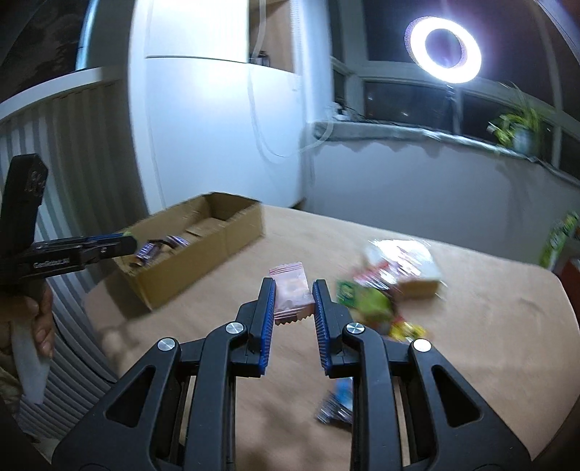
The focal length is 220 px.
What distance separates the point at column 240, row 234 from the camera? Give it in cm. approx. 35.9 centimetres
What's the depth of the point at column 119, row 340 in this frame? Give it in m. approx. 0.190 metres
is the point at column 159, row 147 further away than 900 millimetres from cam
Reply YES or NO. NO
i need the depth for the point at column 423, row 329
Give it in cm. approx. 20.5 centimetres
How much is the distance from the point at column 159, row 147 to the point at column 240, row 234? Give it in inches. approx. 10.1 inches
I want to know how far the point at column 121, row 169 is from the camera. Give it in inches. approx. 16.0 inches
